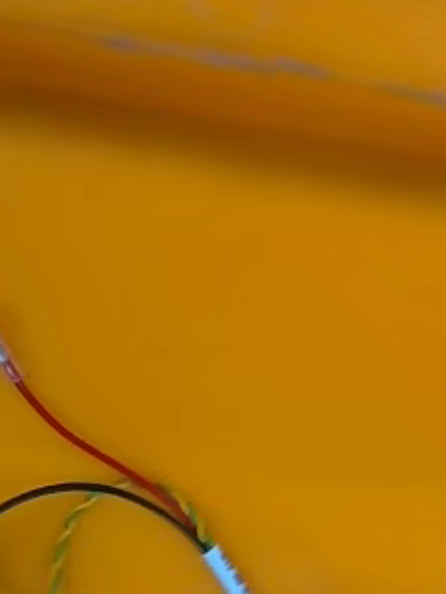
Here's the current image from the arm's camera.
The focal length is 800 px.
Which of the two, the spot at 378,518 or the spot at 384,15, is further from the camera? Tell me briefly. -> The spot at 378,518, by depth.
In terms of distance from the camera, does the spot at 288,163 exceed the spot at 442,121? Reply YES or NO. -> YES
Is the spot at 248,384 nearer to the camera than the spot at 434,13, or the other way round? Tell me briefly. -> The spot at 434,13 is closest.
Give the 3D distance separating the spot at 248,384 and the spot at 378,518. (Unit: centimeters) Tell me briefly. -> I'd say 4.8 cm.
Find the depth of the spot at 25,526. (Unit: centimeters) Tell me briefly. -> That's 19.7 cm.
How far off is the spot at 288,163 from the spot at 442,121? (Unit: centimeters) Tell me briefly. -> Close to 5.8 cm.
